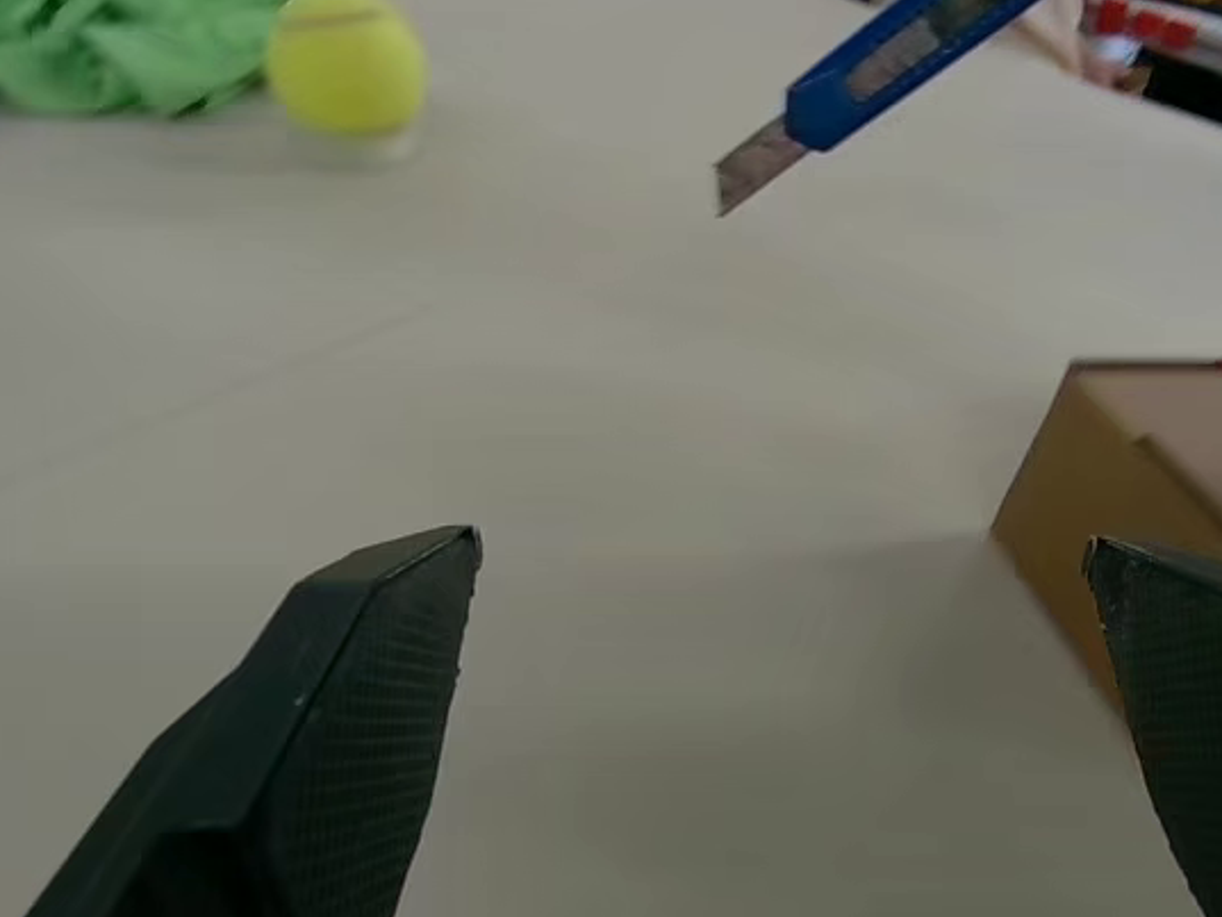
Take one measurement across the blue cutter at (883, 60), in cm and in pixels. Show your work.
True size ≈ 1.3 cm
Opposite edges: (862, 31), (906, 92)
Size in pixels = √((906 − 862)² + (92 − 31)²) = 75 px
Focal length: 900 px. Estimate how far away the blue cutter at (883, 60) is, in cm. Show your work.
Depth = focal length × true size / size in pixels = 900 × 1.3 / 75 = 15.6 cm
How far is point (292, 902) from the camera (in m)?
0.061
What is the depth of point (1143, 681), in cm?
9.1
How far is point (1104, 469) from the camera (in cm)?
20.8
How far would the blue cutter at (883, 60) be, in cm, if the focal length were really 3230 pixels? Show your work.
Depth = focal length × true size / size in pixels = 3230 × 1.3 / 75 = 56.0 cm
